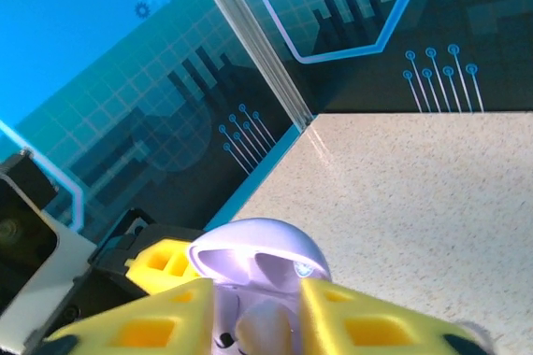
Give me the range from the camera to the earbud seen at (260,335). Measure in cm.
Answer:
9.5 centimeters
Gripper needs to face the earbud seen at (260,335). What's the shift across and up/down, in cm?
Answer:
right by 0.1 centimeters, then down by 1.1 centimeters
